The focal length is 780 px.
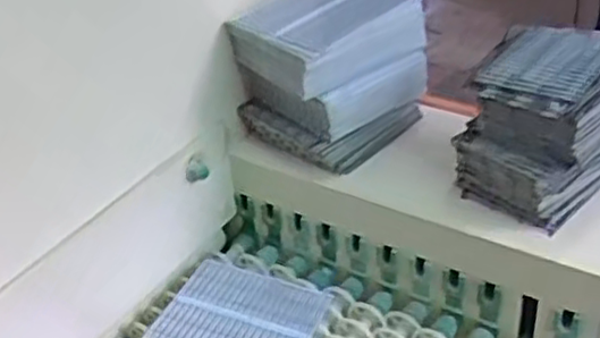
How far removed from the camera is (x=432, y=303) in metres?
0.754

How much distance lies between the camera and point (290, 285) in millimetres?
778

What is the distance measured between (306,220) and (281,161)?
0.215 feet

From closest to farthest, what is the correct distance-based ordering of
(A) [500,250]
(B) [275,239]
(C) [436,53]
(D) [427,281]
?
(A) [500,250] → (D) [427,281] → (B) [275,239] → (C) [436,53]

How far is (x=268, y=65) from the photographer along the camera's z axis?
73.0 cm

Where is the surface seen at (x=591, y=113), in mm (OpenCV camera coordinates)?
(228, -43, 613)

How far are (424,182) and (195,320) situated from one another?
25.8 cm

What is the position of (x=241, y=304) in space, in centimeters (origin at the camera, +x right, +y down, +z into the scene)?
(-5.8, 13.2, 76.0)

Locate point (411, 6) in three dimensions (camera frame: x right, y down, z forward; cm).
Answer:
(10.5, -15.4, 73.9)

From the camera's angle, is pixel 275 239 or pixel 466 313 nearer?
pixel 466 313

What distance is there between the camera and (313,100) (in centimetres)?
71.2

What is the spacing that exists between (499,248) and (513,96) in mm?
136

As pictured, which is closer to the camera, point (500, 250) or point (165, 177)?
point (500, 250)

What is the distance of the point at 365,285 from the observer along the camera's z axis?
0.797 m

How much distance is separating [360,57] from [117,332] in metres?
0.352

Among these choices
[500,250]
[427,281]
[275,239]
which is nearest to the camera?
[500,250]

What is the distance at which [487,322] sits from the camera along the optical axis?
730 millimetres

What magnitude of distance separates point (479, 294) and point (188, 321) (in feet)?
0.899

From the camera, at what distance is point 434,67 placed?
2.897 metres

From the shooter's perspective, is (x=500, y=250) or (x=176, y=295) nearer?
(x=500, y=250)

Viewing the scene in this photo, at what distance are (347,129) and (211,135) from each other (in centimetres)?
13.6

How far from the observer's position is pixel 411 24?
0.735 metres

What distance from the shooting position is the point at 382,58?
0.736 meters
